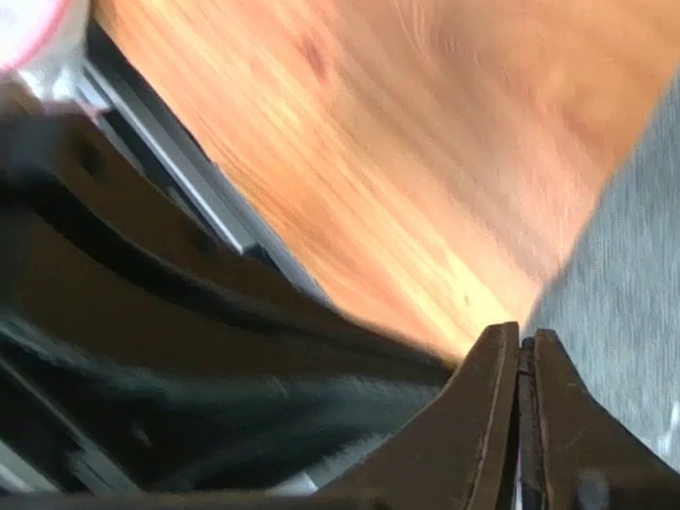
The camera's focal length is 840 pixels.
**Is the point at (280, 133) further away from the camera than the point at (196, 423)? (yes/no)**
Yes

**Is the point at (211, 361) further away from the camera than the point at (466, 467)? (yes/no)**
Yes

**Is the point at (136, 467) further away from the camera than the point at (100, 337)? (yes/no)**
Yes

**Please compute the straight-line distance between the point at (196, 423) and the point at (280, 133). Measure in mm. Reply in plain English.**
The distance from the point at (196, 423) to the point at (280, 133) is 178mm.

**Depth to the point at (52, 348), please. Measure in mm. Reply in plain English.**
Looking through the camera, the point at (52, 348) is about 158mm away.

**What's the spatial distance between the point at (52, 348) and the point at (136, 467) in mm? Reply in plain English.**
A string stretched from the point at (52, 348) to the point at (136, 467) would measure 44mm.

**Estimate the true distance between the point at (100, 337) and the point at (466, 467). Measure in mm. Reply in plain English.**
The distance of the point at (100, 337) from the point at (466, 467) is about 98mm.

